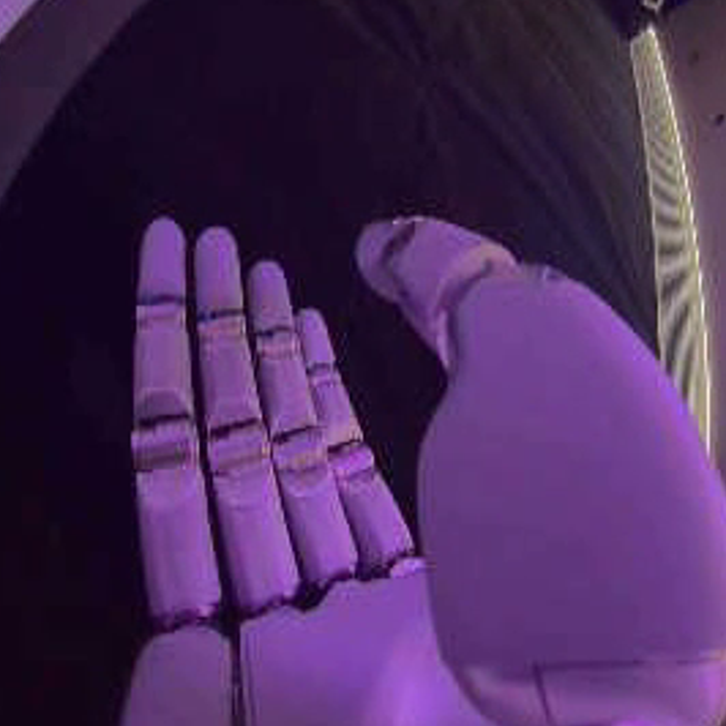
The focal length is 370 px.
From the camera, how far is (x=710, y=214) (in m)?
1.17

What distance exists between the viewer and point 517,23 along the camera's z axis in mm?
956

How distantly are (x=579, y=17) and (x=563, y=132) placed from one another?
2.764 ft

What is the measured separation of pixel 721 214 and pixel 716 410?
762 millimetres

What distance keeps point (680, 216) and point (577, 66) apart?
777 millimetres

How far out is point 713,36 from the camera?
1.13m

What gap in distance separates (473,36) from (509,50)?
0.16m

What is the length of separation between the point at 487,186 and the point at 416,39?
33.1cm

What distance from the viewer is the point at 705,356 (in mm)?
1126

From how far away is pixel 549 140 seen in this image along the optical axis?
0.95 m

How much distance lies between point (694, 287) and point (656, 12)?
5.507 ft

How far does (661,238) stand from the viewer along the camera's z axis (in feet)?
4.21

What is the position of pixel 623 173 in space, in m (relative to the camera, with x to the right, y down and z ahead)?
(1.077, -0.656, 1.220)

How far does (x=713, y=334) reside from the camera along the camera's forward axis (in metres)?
1.11

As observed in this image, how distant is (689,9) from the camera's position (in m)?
1.27

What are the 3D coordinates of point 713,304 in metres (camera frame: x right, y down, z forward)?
(1.514, -0.209, 1.124)

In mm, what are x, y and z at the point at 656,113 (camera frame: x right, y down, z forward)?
(1561, -1125, 1416)

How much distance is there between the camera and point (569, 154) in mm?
995
